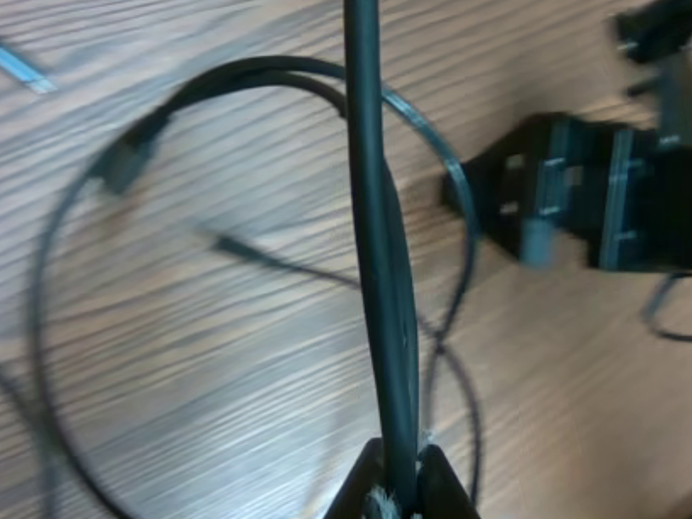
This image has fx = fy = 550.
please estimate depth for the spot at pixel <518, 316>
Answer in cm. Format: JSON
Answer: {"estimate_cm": 38}
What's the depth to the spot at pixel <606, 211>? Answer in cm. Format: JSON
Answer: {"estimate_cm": 23}
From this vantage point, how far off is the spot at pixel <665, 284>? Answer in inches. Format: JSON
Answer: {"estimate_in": 17}
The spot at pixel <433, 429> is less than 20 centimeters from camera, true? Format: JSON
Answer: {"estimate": false}
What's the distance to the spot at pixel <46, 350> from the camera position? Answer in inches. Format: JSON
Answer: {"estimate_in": 12}
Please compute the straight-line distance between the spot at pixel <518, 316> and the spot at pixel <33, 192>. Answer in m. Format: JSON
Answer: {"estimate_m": 0.30}
